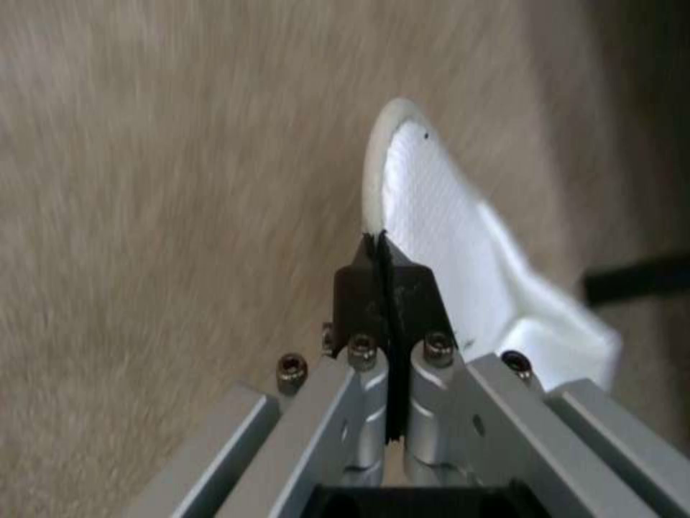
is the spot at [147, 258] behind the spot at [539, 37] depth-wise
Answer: No.
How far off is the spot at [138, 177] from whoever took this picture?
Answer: 0.195 meters.
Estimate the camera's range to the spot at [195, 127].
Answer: 0.213 meters.
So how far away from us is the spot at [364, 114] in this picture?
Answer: 0.270 meters.
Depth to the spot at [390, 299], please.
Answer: 0.115 meters.
